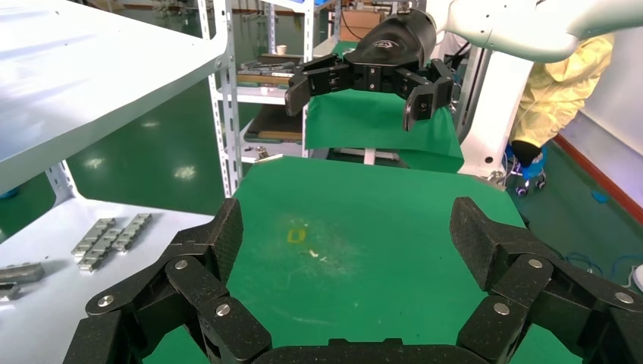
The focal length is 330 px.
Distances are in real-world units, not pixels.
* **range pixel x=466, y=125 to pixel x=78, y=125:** 1.66 m
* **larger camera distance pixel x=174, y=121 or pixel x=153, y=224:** pixel x=174, y=121
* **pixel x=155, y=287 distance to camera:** 0.10 m
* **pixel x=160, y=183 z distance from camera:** 2.03 m
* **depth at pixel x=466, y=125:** 1.64 m
